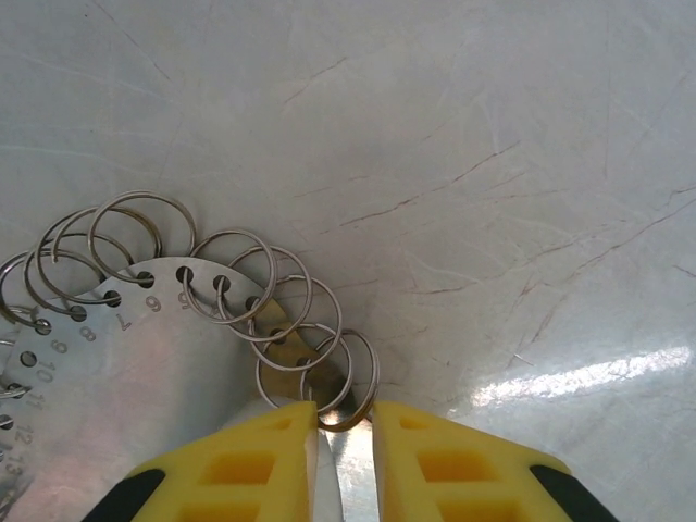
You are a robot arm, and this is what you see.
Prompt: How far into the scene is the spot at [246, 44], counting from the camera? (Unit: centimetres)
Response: Approximately 9.6cm.

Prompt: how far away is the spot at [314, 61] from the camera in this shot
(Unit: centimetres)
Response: Approximately 9.6cm.

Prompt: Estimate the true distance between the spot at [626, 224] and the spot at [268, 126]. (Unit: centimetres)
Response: Approximately 8.6cm.

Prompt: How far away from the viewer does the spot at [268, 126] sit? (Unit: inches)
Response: Approximately 3.9in.

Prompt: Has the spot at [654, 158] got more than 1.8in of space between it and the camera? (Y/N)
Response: Y.

